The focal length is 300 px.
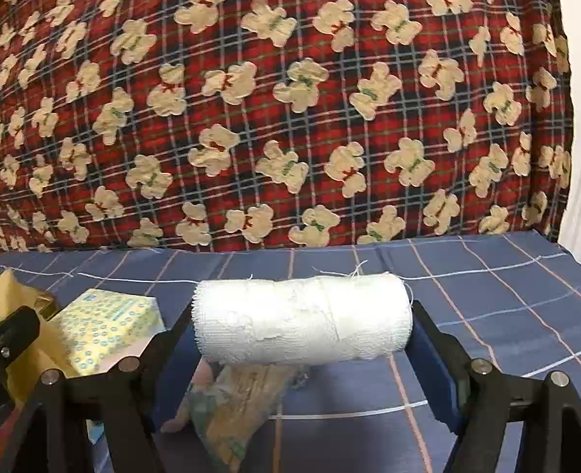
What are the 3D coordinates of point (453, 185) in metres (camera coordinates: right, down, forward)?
(0.249, -0.076, 0.407)

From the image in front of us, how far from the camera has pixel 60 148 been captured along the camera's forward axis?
1.211 feet

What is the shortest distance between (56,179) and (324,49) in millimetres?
476

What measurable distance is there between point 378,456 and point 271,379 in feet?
0.278

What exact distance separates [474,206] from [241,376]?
1.411 feet

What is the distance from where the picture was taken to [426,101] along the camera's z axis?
1.184 feet

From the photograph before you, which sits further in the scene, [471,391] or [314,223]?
[314,223]

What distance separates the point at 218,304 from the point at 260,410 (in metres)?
0.094

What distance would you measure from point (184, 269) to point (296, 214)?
0.177 meters

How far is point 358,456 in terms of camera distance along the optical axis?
0.144 meters

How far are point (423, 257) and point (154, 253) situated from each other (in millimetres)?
399

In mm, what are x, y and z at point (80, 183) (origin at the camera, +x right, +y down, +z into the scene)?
(-345, -82, 397)

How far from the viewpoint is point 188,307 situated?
10.3cm

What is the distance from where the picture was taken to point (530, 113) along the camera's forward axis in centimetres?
35.4

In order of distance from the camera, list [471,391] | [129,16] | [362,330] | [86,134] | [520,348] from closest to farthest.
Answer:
[471,391] < [362,330] < [520,348] < [129,16] < [86,134]

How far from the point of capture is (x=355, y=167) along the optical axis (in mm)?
407

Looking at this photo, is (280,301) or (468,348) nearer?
(280,301)

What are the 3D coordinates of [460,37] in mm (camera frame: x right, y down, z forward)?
(245, -286, 310)

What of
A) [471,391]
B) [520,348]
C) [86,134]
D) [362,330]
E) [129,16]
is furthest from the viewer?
[86,134]

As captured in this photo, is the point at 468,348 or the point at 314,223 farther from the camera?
the point at 314,223

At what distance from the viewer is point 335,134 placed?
392 mm

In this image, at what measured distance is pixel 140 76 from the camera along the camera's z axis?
33.6 centimetres

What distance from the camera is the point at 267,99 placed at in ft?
1.192
